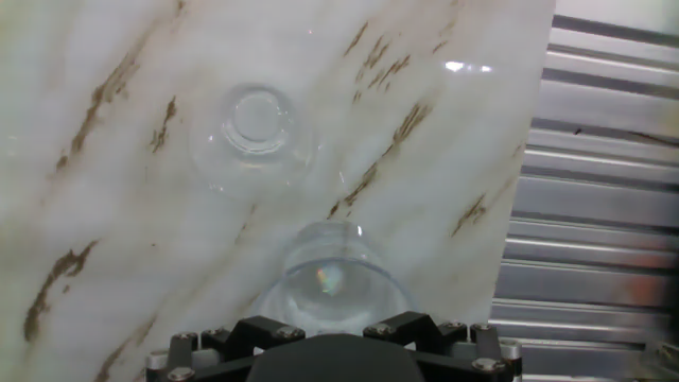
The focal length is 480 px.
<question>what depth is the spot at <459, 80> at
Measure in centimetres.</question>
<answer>Looks like 37 centimetres.</answer>
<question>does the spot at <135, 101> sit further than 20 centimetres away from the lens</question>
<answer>Yes</answer>
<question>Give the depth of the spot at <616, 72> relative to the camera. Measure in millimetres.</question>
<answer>The spot at <616, 72> sits about 387 millimetres away.</answer>
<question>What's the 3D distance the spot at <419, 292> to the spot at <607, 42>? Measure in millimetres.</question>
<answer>Roughly 253 millimetres.</answer>
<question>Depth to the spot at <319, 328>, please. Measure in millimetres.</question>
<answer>Roughly 354 millimetres.</answer>
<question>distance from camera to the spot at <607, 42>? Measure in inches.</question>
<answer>About 15 inches.</answer>
